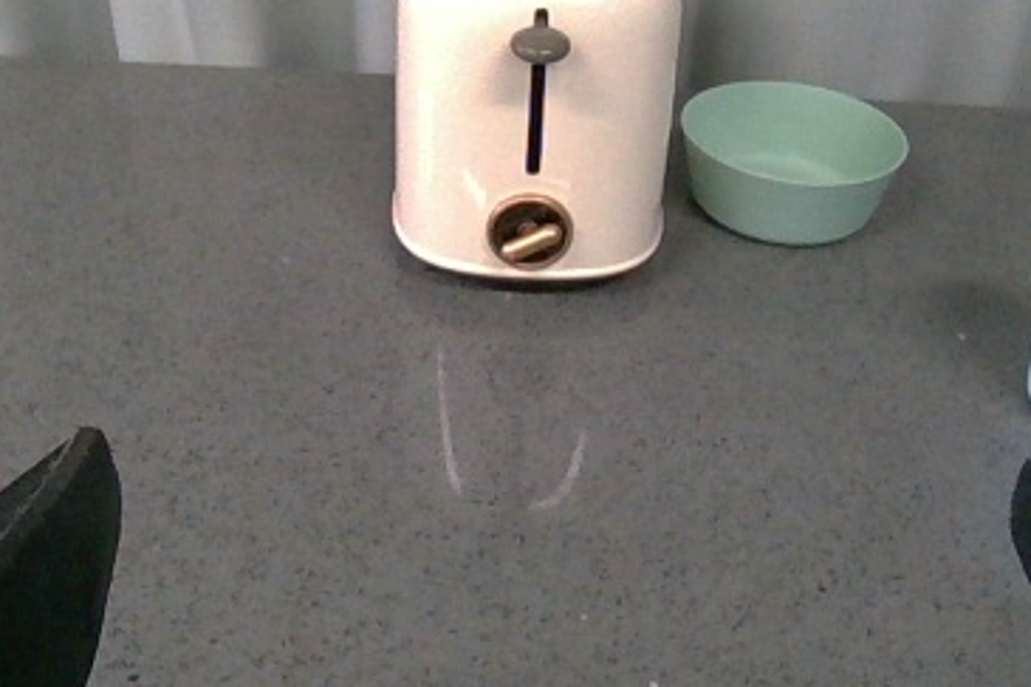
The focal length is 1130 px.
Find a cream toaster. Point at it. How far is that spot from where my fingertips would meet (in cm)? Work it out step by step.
Where the fingertips would meet: at (555, 477), depth ≈ 10.2 cm
Cream toaster: at (535, 40), depth ≈ 46.1 cm
Forward = object depth - fingertip depth = 46.1 - 10.2 = 35.9 cm
Right of the fingertips ≈ 2.3 cm
Down from the fingertips ≈ -10.2 cm
Distance = √(forward² + right² + down²) = √(35.9² + 2.3² + (-10.2)²) = 37.4 cm
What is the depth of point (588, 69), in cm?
47.9
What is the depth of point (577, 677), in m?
0.368
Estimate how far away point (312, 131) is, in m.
0.711
